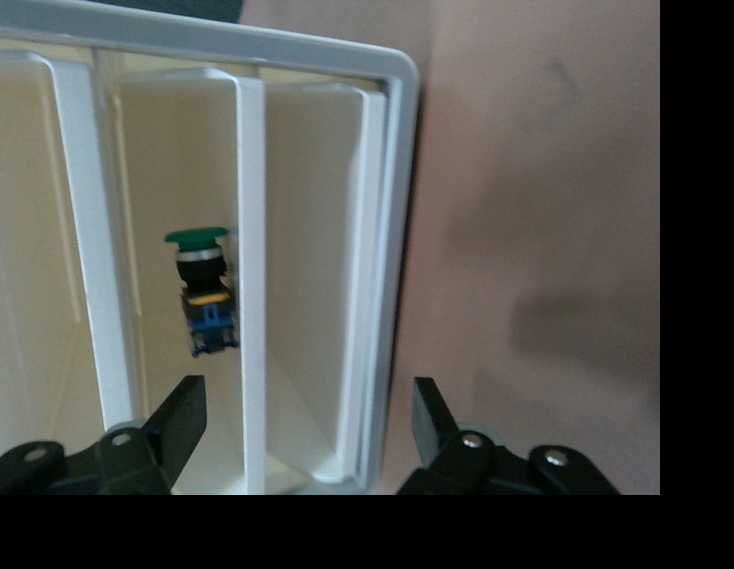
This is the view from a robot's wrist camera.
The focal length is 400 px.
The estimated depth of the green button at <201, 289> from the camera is 257 mm.
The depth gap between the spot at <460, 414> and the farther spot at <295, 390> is 169 mm.
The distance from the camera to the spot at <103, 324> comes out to 175 mm.
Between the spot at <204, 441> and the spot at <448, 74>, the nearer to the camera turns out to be the spot at <448, 74>.
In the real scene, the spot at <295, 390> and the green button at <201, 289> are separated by 163 mm, point to point.
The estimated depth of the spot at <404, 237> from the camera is 235 mm.
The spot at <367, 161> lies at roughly 215 mm from the camera.
